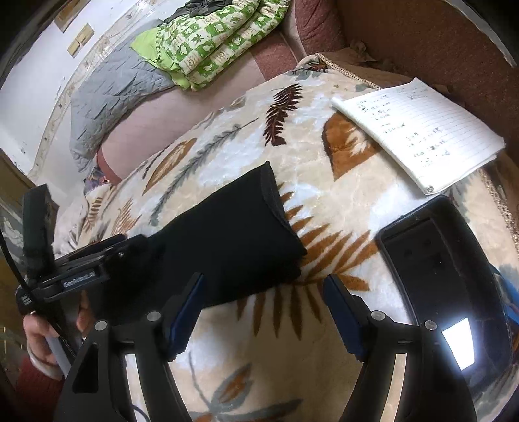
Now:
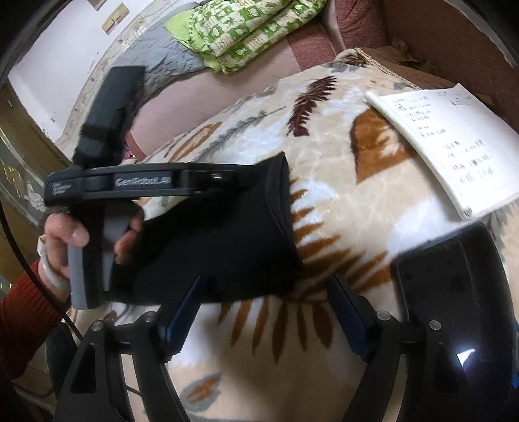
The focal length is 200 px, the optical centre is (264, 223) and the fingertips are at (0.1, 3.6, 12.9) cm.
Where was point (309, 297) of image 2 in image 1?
[313, 277]
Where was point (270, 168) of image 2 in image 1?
[261, 176]
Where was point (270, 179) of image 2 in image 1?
[264, 185]
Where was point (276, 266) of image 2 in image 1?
[280, 258]
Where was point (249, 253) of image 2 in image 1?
[255, 252]
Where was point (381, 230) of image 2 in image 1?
[361, 214]
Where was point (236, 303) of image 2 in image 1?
[251, 297]
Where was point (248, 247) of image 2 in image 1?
[253, 247]
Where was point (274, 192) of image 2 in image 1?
[270, 195]
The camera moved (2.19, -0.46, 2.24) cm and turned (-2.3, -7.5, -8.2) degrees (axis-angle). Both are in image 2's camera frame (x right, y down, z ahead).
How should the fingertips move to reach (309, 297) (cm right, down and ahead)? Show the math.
Match in image 1: (313, 277)
Lens distortion: small
With the camera's turn undone = (313, 277) rotated by (2.3, 7.5, 8.2) degrees = (333, 279)
Shift in x = 333 − 309 = 24 px
Pixels from centre = 333 − 264 = 69 px
Depth = (focal length × move right − pixels from centre × move ahead) ÷ shift = (200 × 2.19 − 69 × 2.24) ÷ 24 = (438 − 154.56) ÷ 24 = 283.44 ÷ 24 = 11.8 cm
Right of the camera ≈ 2.9 cm
Down from the camera ≈ 4.6 cm
Offset = (right, down, depth) − fingertips = (2.9, 4.6, 11.8) − (0.1, 3.6, 12.9) = (2.8, 1.0, -1.1) cm
If I closed now, would that point be between the fingertips? maybe
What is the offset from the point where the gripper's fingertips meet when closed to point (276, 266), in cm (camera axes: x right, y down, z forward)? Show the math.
Match in image 1: (280, 258)
Lens distortion: small
With the camera's turn undone = (280, 258) rotated by (2.3, 7.5, 8.2) degrees = (302, 254)
Shift in x = 302 − 276 = 26 px
Pixels from centre = 302 − 264 = 38 px
Depth = (focal length × move right − pixels from centre × move ahead) ÷ shift = (200 × 2.19 − 38 × 2.24) ÷ 26 = (438 − 85.12) ÷ 26 = 352.88 ÷ 26 = 13.6 cm
Right of the camera = (x − centre x) × depth ÷ focal length = (276 − 264) × 13.6 ÷ 200 = 0.8 cm
Down from the camera = (y − centre y) × depth ÷ focal length = (266 − 223) × 13.6 ÷ 200 = 2.9 cm
Offset = (right, down, depth) − fingertips = (0.8, 2.9, 13.6) − (0.1, 3.6, 12.9) = (0.7, -0.7, 0.7) cm
If I closed now, would that point be between the fingertips? maybe
